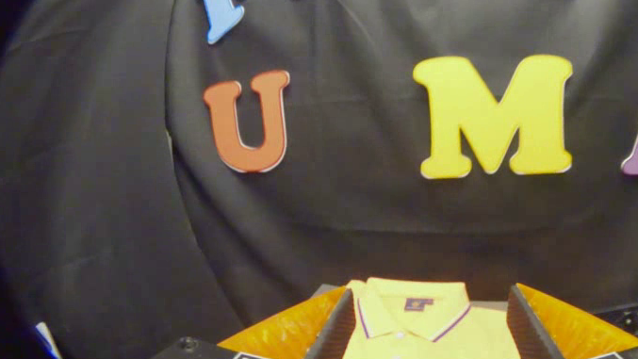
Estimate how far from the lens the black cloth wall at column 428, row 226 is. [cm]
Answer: approx. 70.3 cm
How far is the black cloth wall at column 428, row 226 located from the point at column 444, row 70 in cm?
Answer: approx. 42.8 cm
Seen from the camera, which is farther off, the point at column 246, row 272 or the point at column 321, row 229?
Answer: the point at column 246, row 272
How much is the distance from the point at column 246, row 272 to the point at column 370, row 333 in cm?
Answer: approx. 74.5 cm
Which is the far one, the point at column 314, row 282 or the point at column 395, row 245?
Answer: the point at column 314, row 282
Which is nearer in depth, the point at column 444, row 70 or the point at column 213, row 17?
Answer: the point at column 444, row 70
